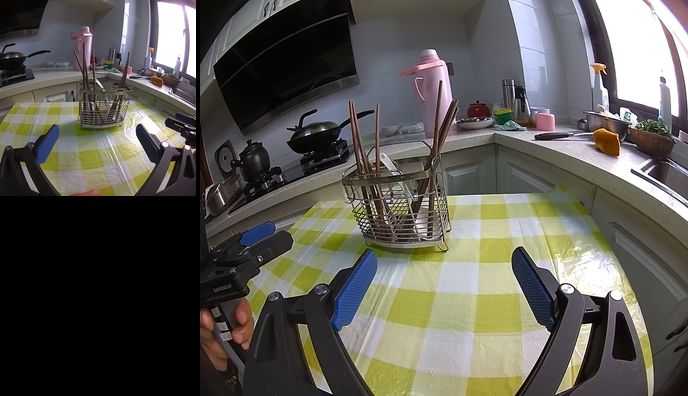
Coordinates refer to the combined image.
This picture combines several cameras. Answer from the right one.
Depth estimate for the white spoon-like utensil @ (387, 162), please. 0.311 meters.
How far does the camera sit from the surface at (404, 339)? 0.182 meters.
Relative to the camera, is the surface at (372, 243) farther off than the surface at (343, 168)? No.
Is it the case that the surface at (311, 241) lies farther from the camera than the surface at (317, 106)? No.
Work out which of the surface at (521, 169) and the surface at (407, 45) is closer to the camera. The surface at (521, 169).
